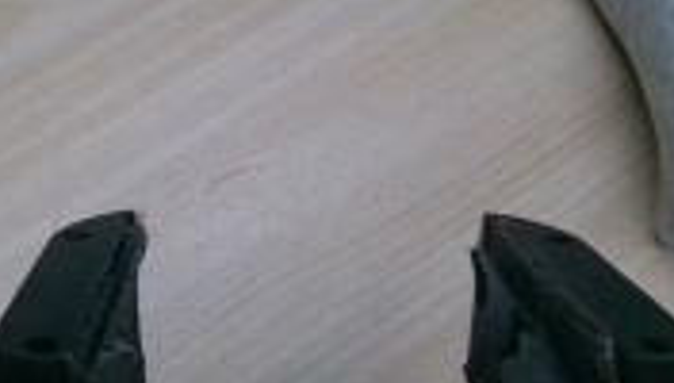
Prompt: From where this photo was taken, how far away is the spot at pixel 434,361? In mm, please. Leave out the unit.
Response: 135

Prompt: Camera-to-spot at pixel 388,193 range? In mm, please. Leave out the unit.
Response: 153

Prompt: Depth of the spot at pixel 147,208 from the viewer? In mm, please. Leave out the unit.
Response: 142

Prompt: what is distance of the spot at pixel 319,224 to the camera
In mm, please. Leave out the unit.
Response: 147

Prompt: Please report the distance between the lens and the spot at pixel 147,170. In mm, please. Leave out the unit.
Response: 147

